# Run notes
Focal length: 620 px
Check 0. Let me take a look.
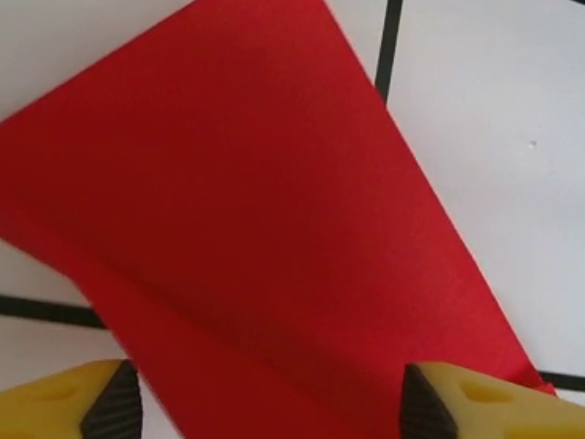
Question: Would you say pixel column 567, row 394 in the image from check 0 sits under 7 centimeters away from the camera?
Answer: no

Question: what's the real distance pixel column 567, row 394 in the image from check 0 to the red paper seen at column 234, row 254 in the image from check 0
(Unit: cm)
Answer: 9.5 centimeters

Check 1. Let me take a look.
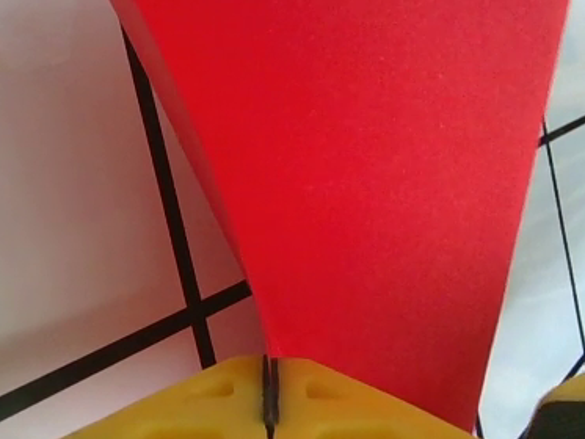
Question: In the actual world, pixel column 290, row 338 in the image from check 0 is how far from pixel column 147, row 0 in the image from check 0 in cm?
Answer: 7.7 centimeters

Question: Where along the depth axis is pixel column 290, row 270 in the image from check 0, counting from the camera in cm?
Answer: 13.5 centimeters

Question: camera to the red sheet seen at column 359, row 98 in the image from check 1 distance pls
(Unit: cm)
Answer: 9.5 centimeters

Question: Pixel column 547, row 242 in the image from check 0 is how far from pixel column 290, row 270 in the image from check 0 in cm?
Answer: 7.0 centimeters

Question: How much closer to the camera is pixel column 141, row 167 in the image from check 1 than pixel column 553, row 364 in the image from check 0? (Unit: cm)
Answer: 3.7 centimeters

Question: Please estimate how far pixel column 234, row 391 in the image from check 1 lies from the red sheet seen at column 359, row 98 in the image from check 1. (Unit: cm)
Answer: 4.6 centimeters

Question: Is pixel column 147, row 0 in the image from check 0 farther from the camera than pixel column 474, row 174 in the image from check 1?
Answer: yes

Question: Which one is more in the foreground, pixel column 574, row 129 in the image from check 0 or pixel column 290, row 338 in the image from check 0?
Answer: pixel column 290, row 338 in the image from check 0

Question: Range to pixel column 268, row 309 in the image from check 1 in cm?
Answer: 10.8 centimeters

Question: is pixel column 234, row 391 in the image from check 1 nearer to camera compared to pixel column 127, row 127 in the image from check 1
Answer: yes

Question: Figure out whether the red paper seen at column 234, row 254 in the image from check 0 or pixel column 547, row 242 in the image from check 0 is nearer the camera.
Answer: the red paper seen at column 234, row 254 in the image from check 0

